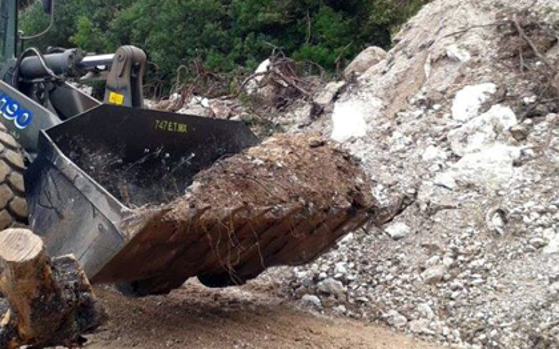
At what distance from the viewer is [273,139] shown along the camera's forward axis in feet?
21.2

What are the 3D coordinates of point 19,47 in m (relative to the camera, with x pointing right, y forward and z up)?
(-2.16, 7.53, 1.06)

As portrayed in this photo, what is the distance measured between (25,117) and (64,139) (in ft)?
2.08

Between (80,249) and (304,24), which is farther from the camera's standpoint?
(304,24)

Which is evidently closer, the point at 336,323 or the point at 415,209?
the point at 336,323

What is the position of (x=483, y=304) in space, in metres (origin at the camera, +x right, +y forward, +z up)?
(1.45, 6.59, -0.92)

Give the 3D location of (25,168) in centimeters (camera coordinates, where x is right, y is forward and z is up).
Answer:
(-161, 576, 4)

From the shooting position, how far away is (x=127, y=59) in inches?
269

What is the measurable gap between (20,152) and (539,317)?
142 inches

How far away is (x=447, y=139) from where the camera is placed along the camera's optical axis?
28.6 ft

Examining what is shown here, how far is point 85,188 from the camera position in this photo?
5230 millimetres

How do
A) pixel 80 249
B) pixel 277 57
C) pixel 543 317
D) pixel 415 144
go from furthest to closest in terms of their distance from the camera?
pixel 277 57
pixel 415 144
pixel 543 317
pixel 80 249

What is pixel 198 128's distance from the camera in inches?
250

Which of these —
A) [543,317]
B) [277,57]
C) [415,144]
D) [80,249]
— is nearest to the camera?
[80,249]

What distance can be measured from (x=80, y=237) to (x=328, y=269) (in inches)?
107

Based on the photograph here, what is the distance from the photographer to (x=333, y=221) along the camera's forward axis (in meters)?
6.19

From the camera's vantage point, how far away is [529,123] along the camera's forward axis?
8463 mm

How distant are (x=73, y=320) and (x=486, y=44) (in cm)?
725

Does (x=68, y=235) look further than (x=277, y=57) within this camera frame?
No

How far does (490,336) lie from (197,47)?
11.0 meters

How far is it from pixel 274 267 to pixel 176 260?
1.52 m

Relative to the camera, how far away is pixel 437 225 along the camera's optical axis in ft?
24.9

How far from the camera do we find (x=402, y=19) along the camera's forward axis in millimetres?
14153
